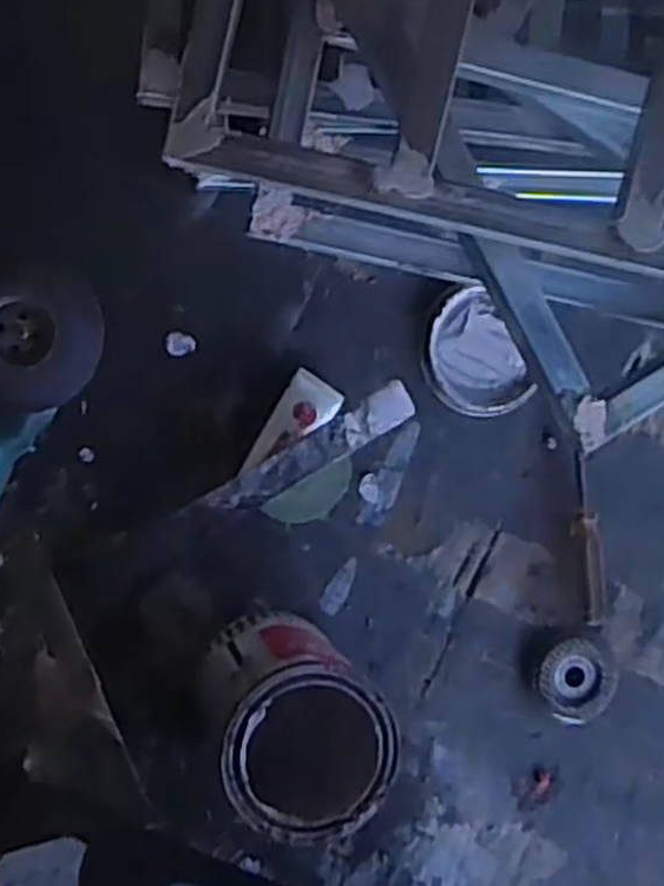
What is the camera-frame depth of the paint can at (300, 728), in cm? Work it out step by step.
Opposite edges: (290, 613), (292, 844)
True size across the view ≈ 15.0 cm
Apparent size = √((292 − 290)² + (844 − 613)²) = 231 px
Focal length ≈ 920 px
Depth = focal length × true size / apparent size = 920 × 15.0 / 231 = 59.7 cm
